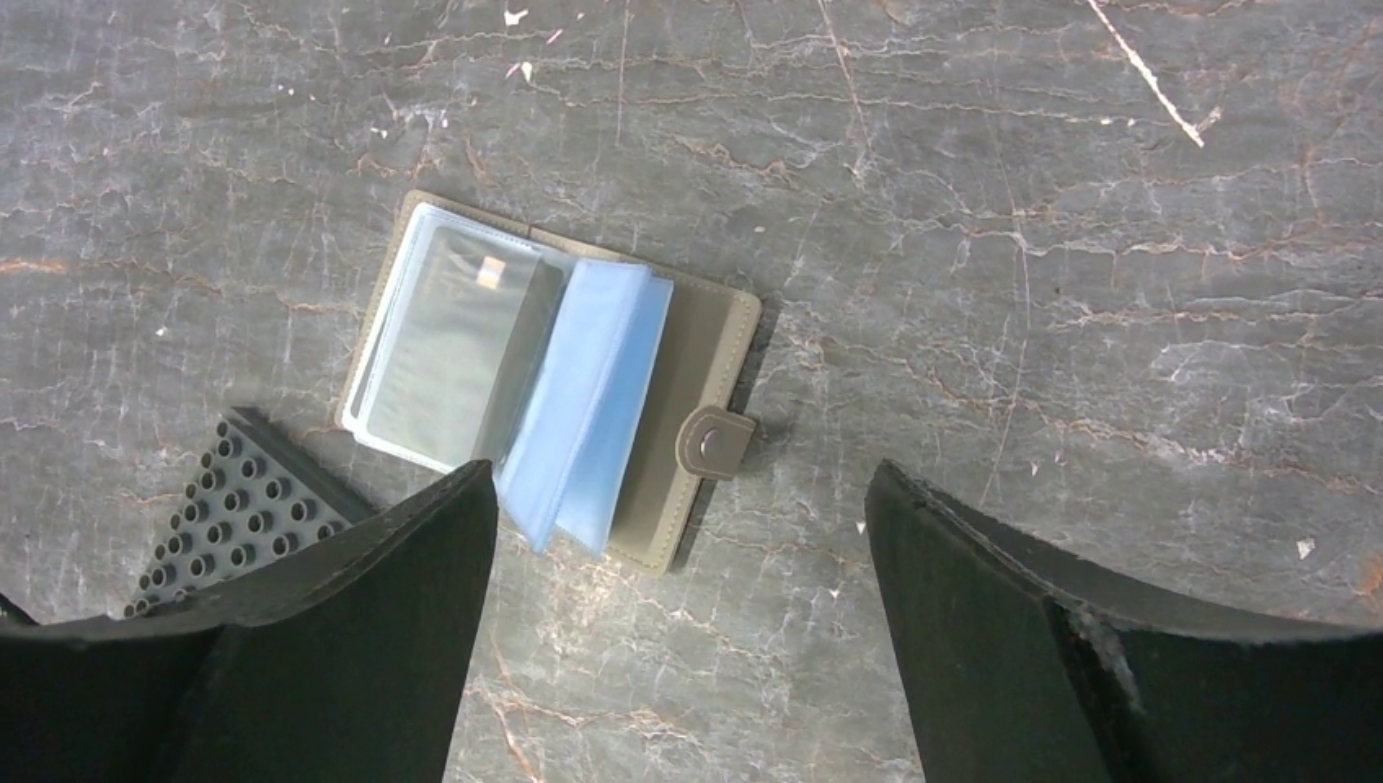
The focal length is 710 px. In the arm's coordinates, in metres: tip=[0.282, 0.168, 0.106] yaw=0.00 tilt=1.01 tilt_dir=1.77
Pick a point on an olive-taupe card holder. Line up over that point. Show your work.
Olive-taupe card holder: at (693, 436)
Where the gripper would land: (769, 469)
Error right in the image ≈ -0.016 m
Error up in the image ≈ 0.011 m
Image right, in the arm's axes = (cos(yaw), sin(yaw)) = (cos(0.00), sin(0.00)) = (1.000, 0.000)
Image up, in the arm's axes = (-sin(yaw), cos(yaw)) = (0.000, 1.000)
Move = error right × image right + error up × image up = -0.016 × (1.000, 0.000) + 0.011 × (0.000, 1.000) = (-0.016, 0.011) m
Goal = tip + move = (0.282, 0.168) + (-0.016, 0.011) = (0.266, 0.179) m
Length of the move = √((-0.016)² + 0.011²) = 0.019 m
Already lined up (within 0.02 m)? 0.019 < 0.02, so yes
